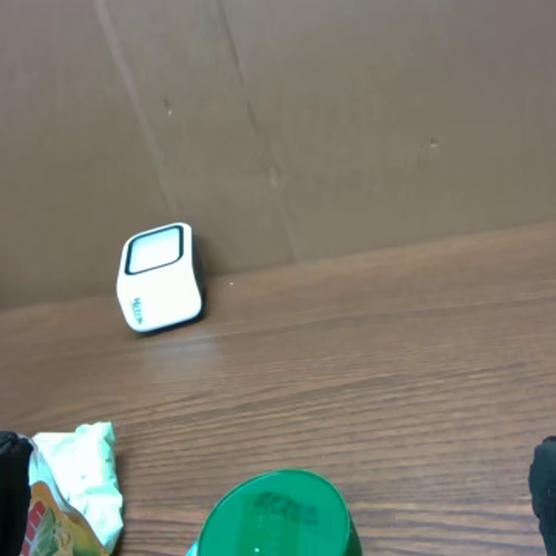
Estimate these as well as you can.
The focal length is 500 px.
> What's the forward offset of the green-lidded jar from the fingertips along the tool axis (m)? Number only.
0.077
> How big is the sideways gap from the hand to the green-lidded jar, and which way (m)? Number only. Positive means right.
-0.005
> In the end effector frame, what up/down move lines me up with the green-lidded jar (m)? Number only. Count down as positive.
0.108
